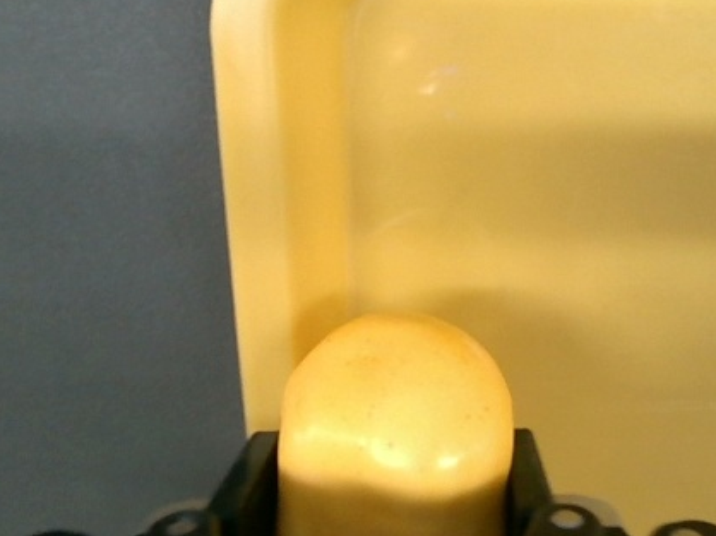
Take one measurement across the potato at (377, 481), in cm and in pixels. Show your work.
True span ≈ 4.7 cm
Opposite edges: (277, 474), (506, 492)
Span in the image = √((506 - 277)² + (492 - 474)²) = 230 px
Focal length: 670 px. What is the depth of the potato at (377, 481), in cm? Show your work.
Distance from the camera = focal length × true span / span in the image = 670 × 4.7 / 230 = 13.7 cm
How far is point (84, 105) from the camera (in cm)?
17.7
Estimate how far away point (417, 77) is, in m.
0.169
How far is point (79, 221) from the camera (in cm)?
18.7
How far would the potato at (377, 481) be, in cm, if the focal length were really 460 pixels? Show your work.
Distance from the camera = focal length × true span / span in the image = 460 × 4.7 / 230 = 9.4 cm
